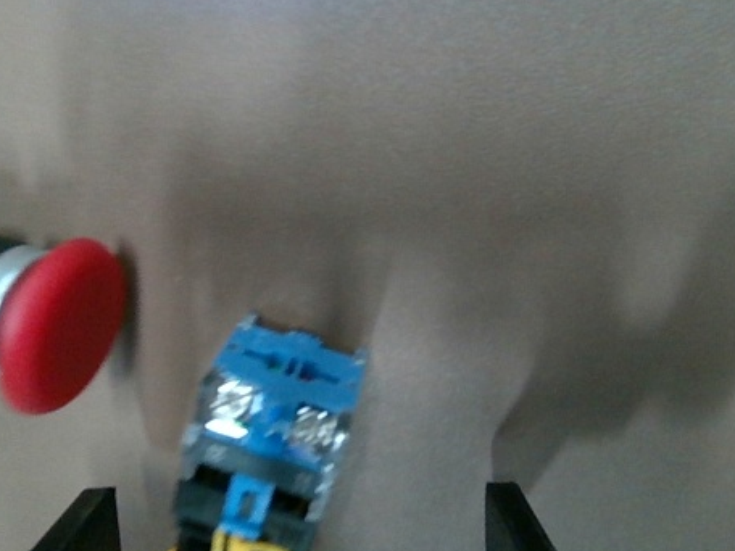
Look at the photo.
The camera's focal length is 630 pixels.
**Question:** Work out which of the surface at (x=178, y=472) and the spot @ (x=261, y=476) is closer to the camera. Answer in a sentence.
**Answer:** Weighing the surface at (x=178, y=472) against the spot @ (x=261, y=476) for camera distance, the nearer is the spot @ (x=261, y=476).

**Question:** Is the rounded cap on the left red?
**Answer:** Yes, it's red.

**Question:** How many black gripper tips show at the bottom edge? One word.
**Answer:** Two

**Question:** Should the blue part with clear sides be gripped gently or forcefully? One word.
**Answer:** Gently

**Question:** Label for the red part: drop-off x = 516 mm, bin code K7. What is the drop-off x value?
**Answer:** 516 mm

